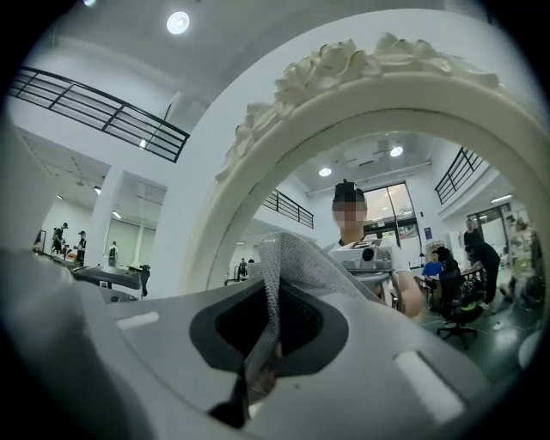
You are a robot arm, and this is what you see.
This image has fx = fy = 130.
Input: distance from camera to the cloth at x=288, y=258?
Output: 0.104 metres.
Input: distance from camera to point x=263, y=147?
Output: 0.130 metres.
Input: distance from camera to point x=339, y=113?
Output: 0.096 metres.
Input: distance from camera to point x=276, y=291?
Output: 0.092 metres.
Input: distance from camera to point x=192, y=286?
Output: 0.162 metres.
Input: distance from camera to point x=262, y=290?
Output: 0.089 metres.
